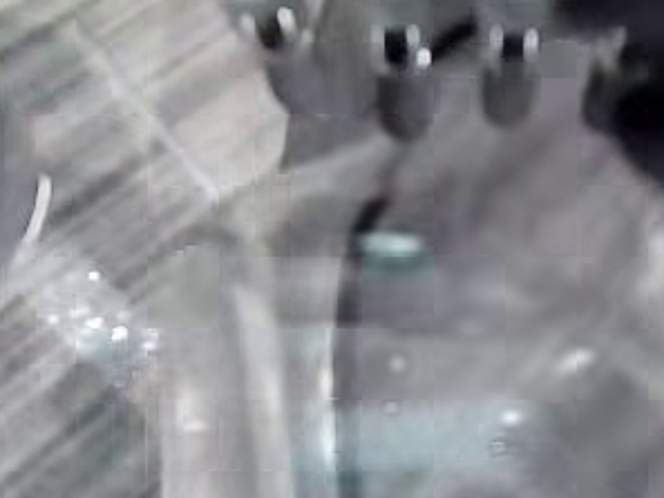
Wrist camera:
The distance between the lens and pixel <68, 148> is 596 mm.
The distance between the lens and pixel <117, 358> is 613 mm.
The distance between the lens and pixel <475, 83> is 199 mm.
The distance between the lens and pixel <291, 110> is 200 mm.
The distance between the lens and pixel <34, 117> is 588 mm.
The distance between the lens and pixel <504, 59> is 147 mm.
